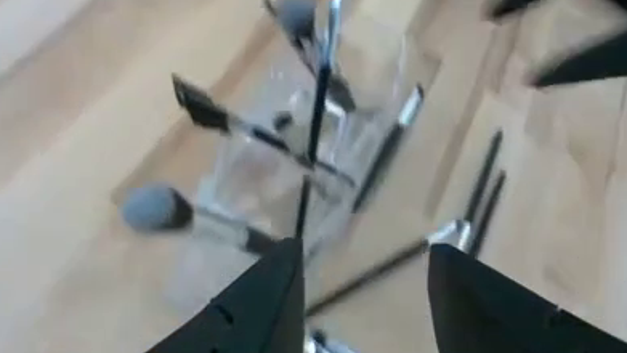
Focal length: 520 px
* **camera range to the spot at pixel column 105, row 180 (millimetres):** 294
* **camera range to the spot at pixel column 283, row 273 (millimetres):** 88
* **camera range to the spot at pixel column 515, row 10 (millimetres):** 218
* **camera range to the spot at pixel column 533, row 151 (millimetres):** 427
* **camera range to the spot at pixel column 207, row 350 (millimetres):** 63
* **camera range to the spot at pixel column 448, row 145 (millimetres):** 398
